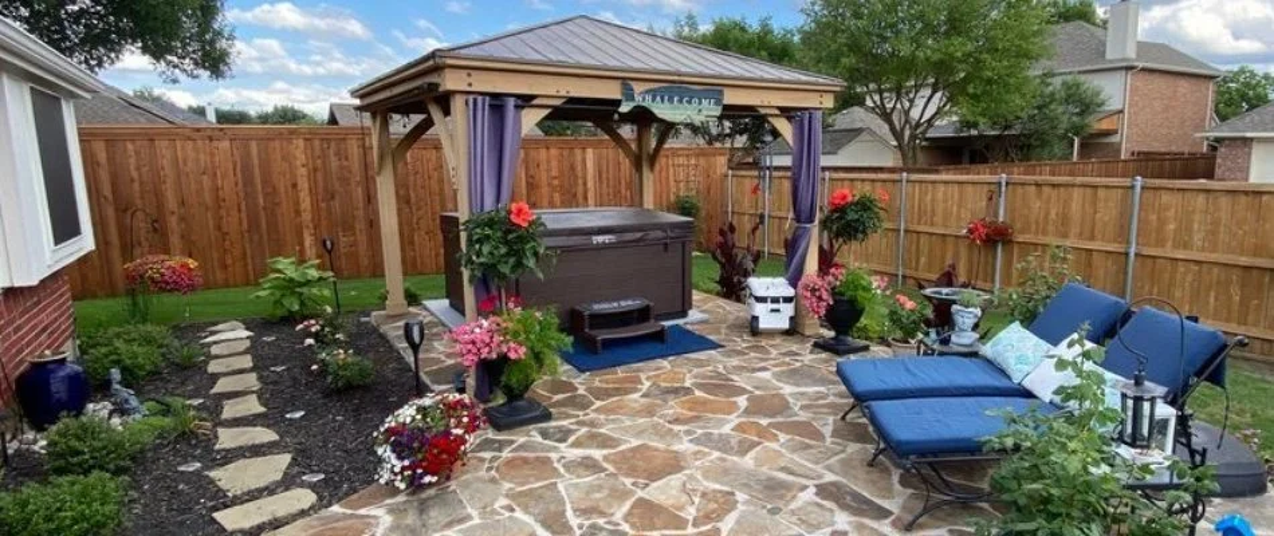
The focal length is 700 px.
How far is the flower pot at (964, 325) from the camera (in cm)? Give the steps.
Endpoints: (965, 306), (965, 346)
True span ≈ 25.1 cm
Span in pixels = 346 - 306 = 40 px
Distance = focal length * true span / span in pixels = 700 * 25.1 / 40 = 439.2 cm
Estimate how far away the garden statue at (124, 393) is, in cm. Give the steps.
Endpoints: (110, 368), (139, 416)
True span ≈ 34.1 cm
Span in pixels = sqrt((139 - 110)^2 + (416 - 368)^2) = 56 px
Distance = focal length * true span / span in pixels = 700 * 34.1 / 56 = 426.2 cm
